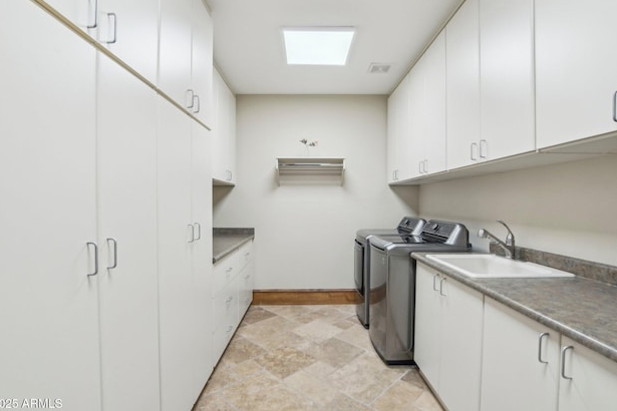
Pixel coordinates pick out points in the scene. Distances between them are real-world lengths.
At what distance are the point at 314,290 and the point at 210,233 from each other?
1.91m

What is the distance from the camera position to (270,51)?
2363mm

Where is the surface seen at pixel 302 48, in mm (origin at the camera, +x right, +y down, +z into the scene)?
(-52, -1392, 2349)

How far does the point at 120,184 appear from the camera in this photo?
946 mm

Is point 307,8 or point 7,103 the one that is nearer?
point 7,103

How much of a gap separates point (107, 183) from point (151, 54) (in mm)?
631

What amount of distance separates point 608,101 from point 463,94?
923 millimetres

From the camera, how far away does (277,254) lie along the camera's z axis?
3355mm

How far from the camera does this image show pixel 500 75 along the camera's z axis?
4.48 feet

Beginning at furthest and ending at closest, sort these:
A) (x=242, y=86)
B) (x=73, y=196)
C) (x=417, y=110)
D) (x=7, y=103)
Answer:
(x=242, y=86), (x=417, y=110), (x=73, y=196), (x=7, y=103)

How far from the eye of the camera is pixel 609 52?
0.87 m

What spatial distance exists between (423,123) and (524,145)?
1194 mm

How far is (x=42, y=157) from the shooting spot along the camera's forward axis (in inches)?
26.1

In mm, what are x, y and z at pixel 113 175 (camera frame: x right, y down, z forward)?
(-668, -101, 909)

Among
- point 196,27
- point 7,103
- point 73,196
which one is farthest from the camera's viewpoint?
point 196,27

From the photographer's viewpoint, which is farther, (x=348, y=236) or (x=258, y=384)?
(x=348, y=236)

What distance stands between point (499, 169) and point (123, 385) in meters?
2.31

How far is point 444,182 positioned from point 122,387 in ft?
9.50

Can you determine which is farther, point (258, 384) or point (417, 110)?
point (417, 110)

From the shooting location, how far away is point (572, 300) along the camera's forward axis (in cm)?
100

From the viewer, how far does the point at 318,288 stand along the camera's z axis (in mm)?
3351

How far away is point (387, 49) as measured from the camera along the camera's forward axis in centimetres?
232

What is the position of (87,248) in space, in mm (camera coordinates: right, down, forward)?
(-668, 130, 800)
